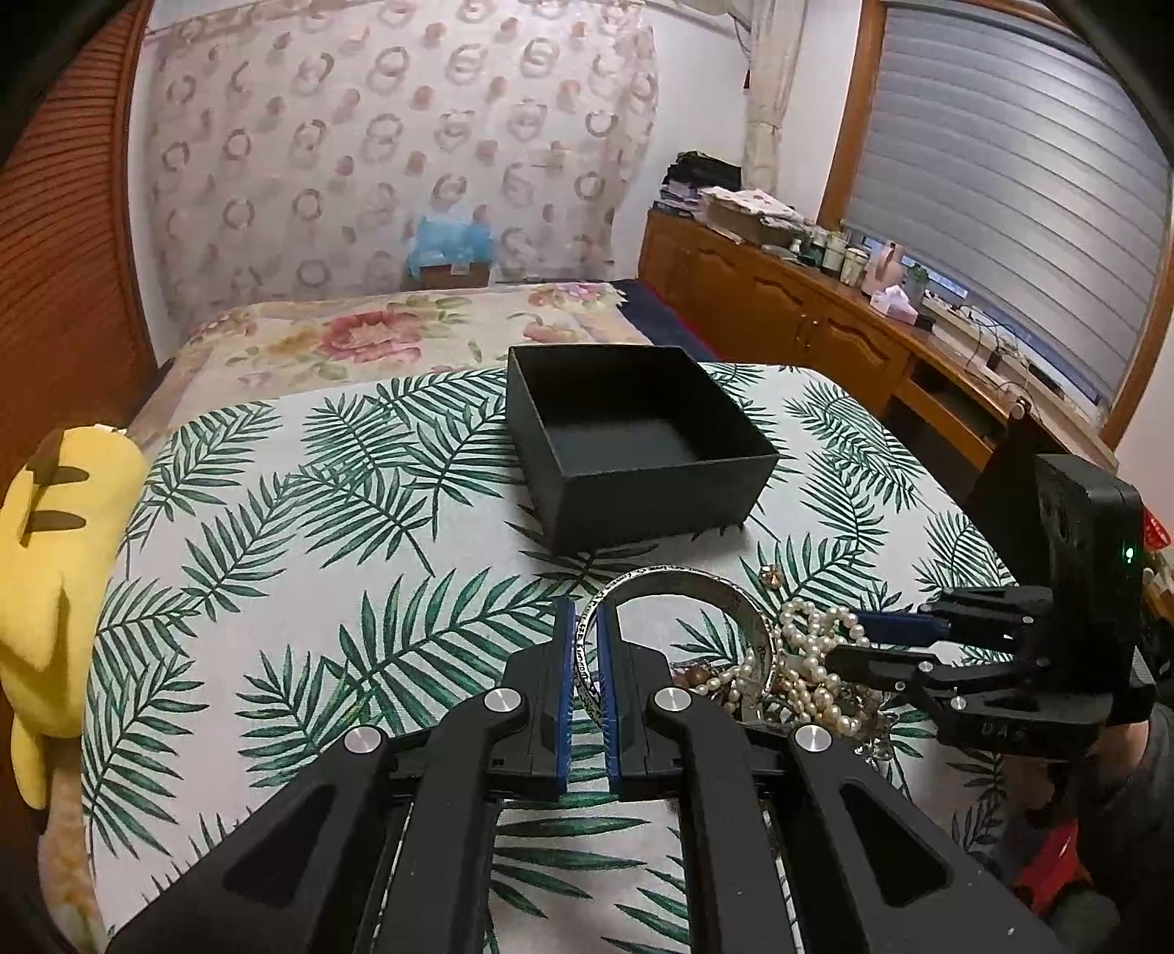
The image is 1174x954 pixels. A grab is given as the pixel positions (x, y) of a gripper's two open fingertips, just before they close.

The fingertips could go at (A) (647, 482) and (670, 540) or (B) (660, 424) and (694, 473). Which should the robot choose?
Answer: A

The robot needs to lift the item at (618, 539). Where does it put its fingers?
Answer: [[494, 451], [558, 439]]

